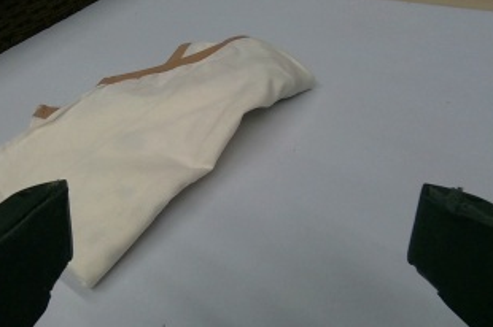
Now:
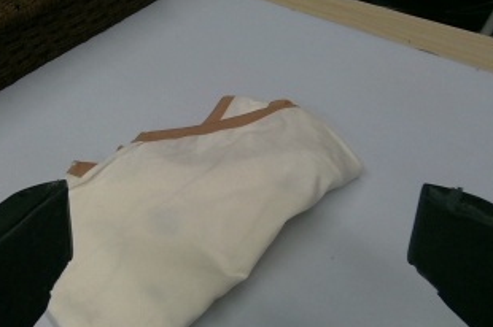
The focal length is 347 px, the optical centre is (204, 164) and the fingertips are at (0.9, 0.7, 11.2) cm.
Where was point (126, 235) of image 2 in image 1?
[93, 156]
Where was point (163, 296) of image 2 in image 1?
[132, 193]
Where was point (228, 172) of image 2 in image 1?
[188, 93]
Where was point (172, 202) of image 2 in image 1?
[136, 125]
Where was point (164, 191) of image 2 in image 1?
[129, 118]
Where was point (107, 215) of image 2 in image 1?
[74, 144]
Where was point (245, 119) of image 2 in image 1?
[202, 55]
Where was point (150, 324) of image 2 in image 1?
[121, 216]
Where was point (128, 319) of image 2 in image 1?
[99, 217]
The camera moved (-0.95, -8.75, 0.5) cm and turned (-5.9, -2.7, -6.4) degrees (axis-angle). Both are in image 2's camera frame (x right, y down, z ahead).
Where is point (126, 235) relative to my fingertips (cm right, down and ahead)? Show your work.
Same point in image 1: (93, 156)
Lens distortion: small
With the camera's turn undone = (93, 156) rotated by (5.9, 2.7, 6.4) degrees = (113, 109)
Shift in y = 109 - 235 = -126 px
Pixels from centre = 109 - 164 = -55 px
Depth = (focal length × move down - pixels from centre × move ahead) / shift = (347 × (-8.75) - (-55) × 0.5) / (-126) = (-3036.25 - (-27.5)) / (-126) = -3008.75 / (-126) = 23.9 cm
Right of the camera = (x - centre x) × depth / focal length = (126 - 204) × 23.9 / 347 = -5.4 cm
Down from the camera = (y - centre y) × depth / focal length = (235 - 164) × 23.9 / 347 = 4.9 cm
From the fingertips = (right, down, depth) - fingertips = (-5.4, 4.9, 23.9) - (0.9, 0.7, 11.2) = (-6.3, 4.2, 12.7) cm
Between the fingers? no
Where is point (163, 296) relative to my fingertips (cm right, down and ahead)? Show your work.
Same point in image 1: (132, 193)
Lens distortion: small
With the camera's turn undone = (132, 193) rotated by (5.9, 2.7, 6.4) degrees = (148, 150)
Shift in y = 150 - 296 = -146 px
Pixels from centre = 150 - 164 = -14 px
Depth = (focal length × move down - pixels from centre × move ahead) / shift = (347 × (-8.75) - (-14) × 0.5) / (-146) = (-3036.25 - (-7)) / (-146) = -3029.25 / (-146) = 20.7 cm
Right of the camera = (x - centre x) × depth / focal length = (163 - 204) × 20.7 / 347 = -2.4 cm
Down from the camera = (y - centre y) × depth / focal length = (296 - 164) × 20.7 / 347 = 7.9 cm
From the fingertips = (right, down, depth) - fingertips = (-2.4, 7.9, 20.7) - (0.9, 0.7, 11.2) = (-3.3, 7.2, 9.5) cm
Between the fingers? no
